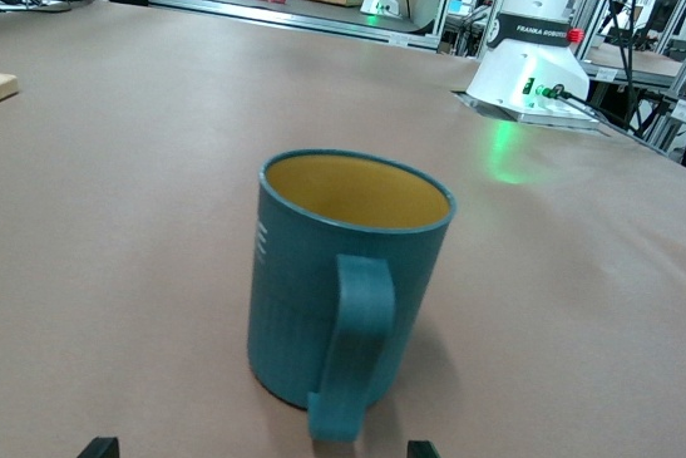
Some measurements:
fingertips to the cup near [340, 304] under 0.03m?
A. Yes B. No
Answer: B
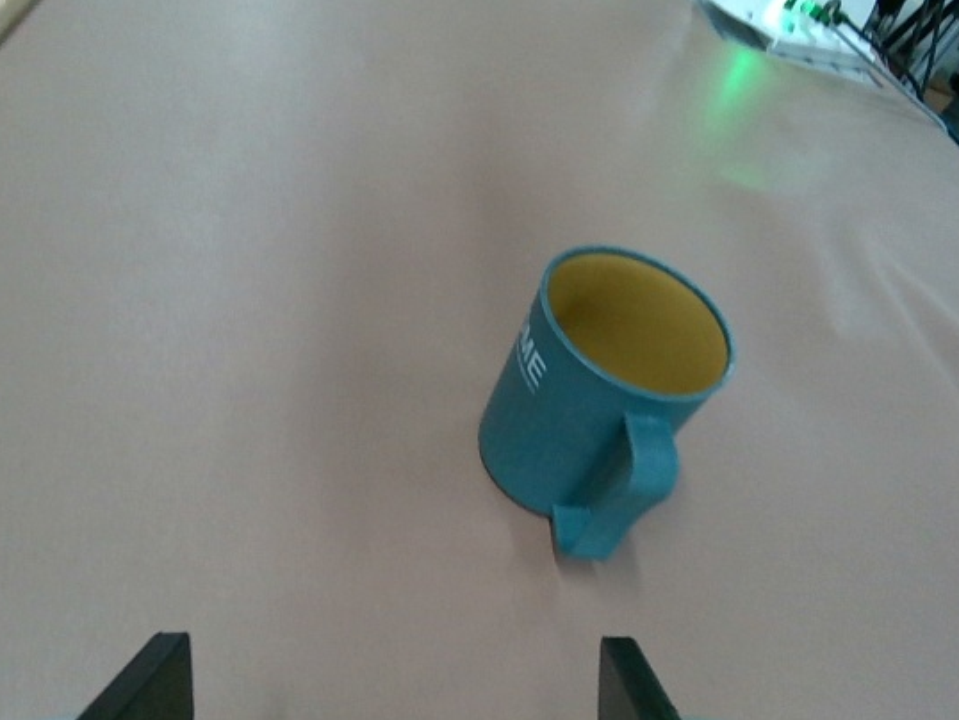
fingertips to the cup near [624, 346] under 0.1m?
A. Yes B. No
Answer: B
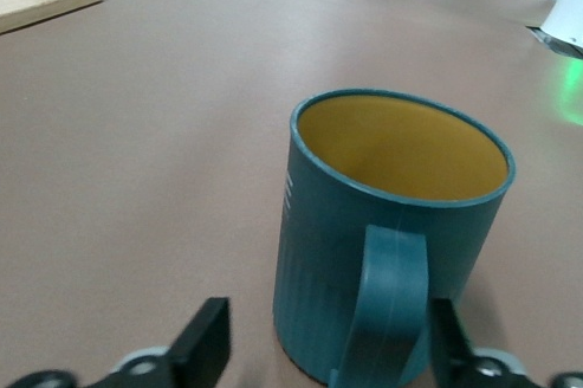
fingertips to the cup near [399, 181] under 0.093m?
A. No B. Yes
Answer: B
